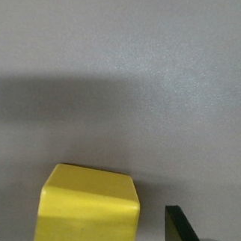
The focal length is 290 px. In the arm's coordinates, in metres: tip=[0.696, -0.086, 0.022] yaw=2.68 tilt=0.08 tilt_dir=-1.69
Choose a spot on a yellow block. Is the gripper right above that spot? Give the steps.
Yellow block: at (86, 234)
Going straight down, the gripper lands at: (80, 211)
Gap right in the picture ≈ 0.004 m
Gap up in the picture ≈ -0.006 m
Picture right, in the arm's axes = (cos(yaw), sin(yaw)) = (cos(2.68), sin(2.68)) = (-0.895, 0.445)
Picture up, in the arm's axes = (-sin(yaw), cos(yaw)) = (-0.445, -0.895)
Move = gap right * picture right + gap up * picture up = 0.004 * (-0.895, 0.445) + (-0.006) * (-0.445, -0.895) = (-0.001, 0.007) m
Goal = tip + move = (0.696, -0.086) + (-0.001, 0.007) = (0.695, -0.079) m
Length of the move = sqrt((-0.001)^2 + 0.007^2) = 0.007 m
Lined up (within 0.02 m)? 0.007 < 0.02, so yes
